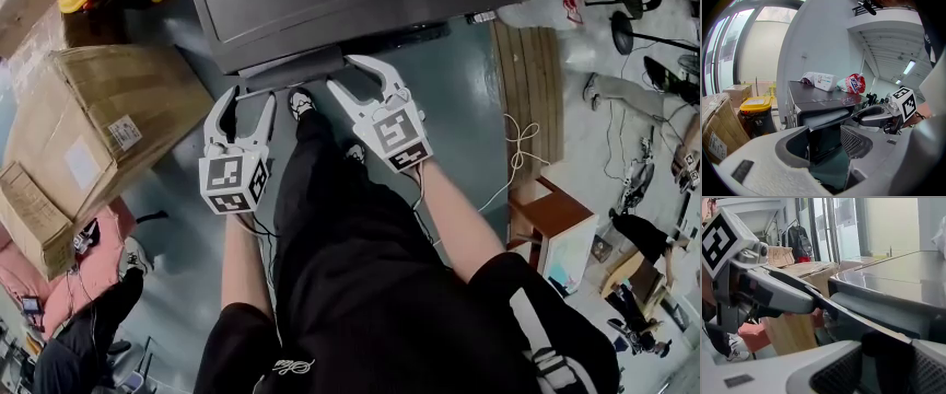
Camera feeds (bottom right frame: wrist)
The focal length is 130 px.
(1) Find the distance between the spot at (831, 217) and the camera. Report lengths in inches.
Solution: Depth: 83.5 inches.
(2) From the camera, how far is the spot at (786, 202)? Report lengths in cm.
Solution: That's 331.1 centimetres.
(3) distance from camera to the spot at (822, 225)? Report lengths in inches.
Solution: Its depth is about 98.2 inches.
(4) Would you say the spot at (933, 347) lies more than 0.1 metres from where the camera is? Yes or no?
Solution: No
